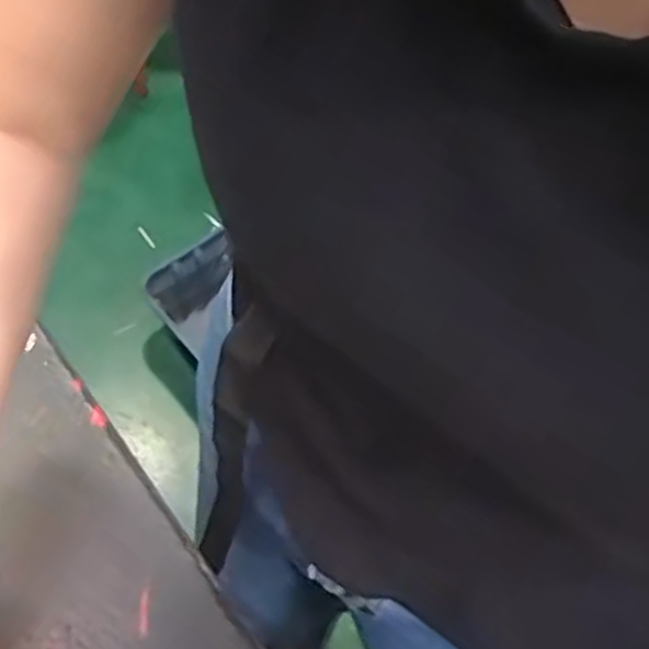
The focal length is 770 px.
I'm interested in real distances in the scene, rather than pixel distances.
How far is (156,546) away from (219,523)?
58 millimetres

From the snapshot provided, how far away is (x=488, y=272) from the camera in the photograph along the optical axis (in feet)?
0.651

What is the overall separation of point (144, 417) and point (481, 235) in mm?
1155

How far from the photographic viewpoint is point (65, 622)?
488 mm

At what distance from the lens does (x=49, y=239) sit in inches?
14.65

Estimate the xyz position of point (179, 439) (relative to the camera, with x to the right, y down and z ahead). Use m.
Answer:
(-0.258, 0.194, 1.369)

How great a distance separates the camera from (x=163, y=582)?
0.511 metres

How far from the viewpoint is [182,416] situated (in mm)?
1390

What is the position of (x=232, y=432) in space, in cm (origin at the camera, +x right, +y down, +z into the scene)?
(-5.2, 5.7, 43.5)

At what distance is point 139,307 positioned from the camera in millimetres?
1336

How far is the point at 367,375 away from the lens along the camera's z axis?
0.849 feet

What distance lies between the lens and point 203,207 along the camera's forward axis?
4.632ft

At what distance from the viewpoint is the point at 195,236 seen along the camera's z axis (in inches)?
55.85

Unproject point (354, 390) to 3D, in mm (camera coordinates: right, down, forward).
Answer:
(8, 21, 271)
